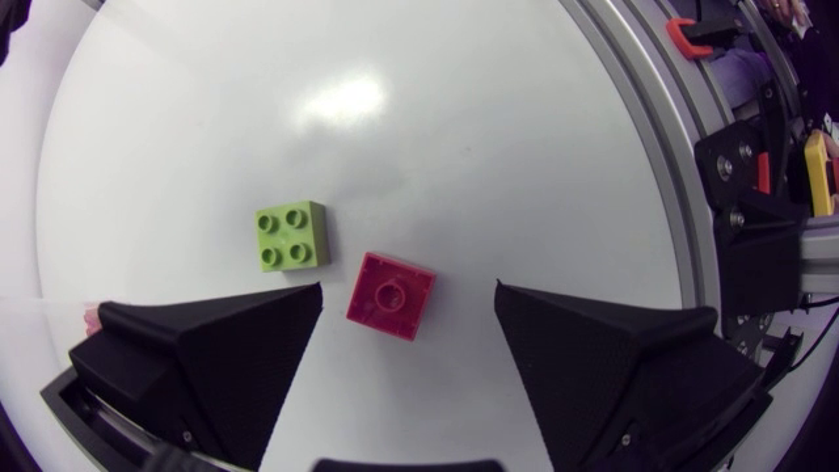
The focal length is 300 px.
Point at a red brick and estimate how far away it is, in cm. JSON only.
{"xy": [391, 295], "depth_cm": 12.9}
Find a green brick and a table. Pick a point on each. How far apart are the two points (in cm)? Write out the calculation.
Green brick: pixel (291, 236), depth ~ 13.4 cm
Table: pixel (395, 119), depth ~ 15.3 cm
Difference in the image plane ~ 7.8 cm
Depth difference = 15.3 - 13.4 = 1.9 cm
Straight-line distance = sqrt(difference in the image plane**2 + depth difference**2) = sqrt(7.8**2 + 1.9**2) = 8.0 cm
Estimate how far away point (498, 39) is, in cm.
15.2
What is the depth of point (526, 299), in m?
0.086
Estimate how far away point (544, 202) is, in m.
0.143
